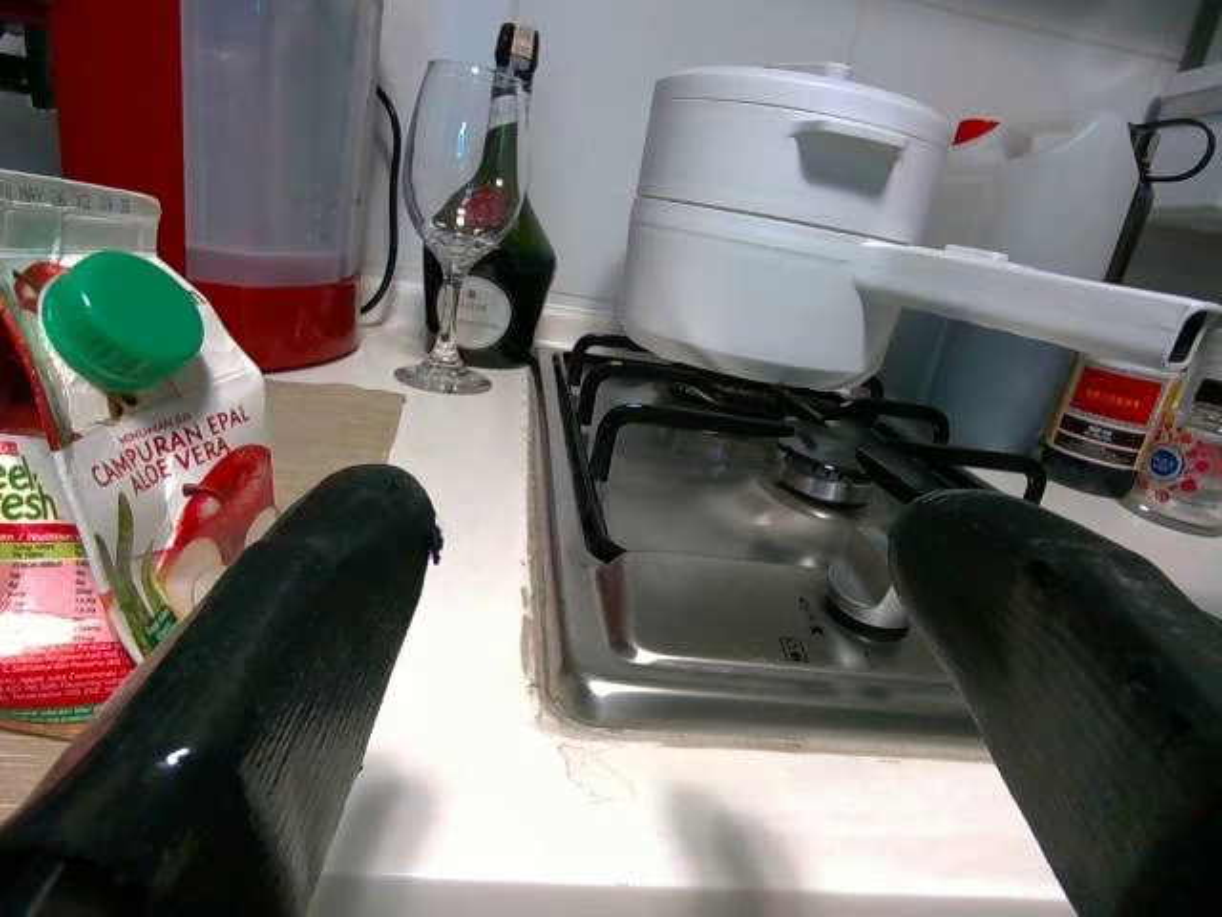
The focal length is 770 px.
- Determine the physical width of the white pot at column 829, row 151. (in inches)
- Looks like 3.0 in.
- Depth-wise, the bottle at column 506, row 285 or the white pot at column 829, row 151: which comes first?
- The white pot is closest.
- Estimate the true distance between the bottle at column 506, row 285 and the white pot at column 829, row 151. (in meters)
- roughly 0.240 m
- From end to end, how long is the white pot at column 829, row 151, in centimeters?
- I make the white pot at column 829, row 151 about 17.3 cm.
